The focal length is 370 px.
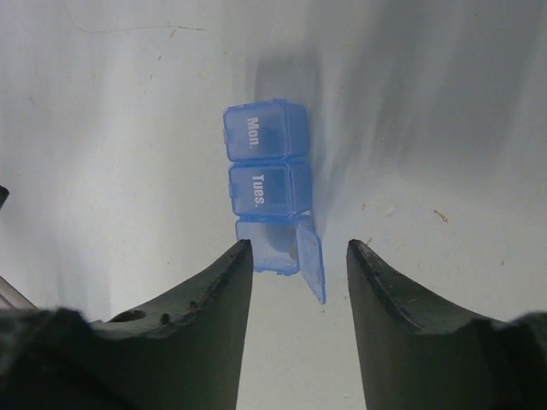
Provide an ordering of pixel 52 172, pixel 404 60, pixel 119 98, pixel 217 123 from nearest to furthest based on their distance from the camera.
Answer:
1. pixel 404 60
2. pixel 217 123
3. pixel 119 98
4. pixel 52 172

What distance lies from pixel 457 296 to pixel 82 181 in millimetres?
310

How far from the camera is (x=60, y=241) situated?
37.7cm

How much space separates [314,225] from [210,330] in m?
0.12

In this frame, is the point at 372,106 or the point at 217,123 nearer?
the point at 372,106

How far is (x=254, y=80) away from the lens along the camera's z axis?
0.20 metres

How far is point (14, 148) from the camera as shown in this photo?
404 millimetres

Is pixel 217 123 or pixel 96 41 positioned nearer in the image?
pixel 217 123

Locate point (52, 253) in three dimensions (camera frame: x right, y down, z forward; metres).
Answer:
(-0.225, 0.050, 0.392)

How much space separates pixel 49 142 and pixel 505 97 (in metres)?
0.37

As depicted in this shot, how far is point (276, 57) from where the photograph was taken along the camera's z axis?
193 mm

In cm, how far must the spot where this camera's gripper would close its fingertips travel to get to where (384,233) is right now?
4.9

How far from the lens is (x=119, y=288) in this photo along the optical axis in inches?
12.85

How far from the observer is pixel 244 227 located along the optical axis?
19.5 centimetres

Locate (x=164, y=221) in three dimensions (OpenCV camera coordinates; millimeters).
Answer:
(-78, 12, 273)

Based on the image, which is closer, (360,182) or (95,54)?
(360,182)

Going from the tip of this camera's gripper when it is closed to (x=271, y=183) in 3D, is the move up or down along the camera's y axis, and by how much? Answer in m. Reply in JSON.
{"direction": "up", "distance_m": 0.028}

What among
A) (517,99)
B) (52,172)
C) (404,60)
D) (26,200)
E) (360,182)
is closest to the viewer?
(517,99)

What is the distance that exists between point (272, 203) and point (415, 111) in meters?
0.08

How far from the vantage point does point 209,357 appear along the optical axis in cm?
8.3

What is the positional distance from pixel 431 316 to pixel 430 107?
10.7 cm

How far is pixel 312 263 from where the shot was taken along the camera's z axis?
184mm

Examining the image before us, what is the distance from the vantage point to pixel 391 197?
0.17m

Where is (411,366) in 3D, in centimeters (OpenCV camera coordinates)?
(2.5, 2.9, 6.4)

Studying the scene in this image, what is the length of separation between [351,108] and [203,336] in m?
0.13

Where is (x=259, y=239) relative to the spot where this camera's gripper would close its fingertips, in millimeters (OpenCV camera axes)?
(-18, 0, 43)

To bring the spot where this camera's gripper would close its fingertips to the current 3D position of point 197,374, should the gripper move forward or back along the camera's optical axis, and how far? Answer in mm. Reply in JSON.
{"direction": "back", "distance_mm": 76}
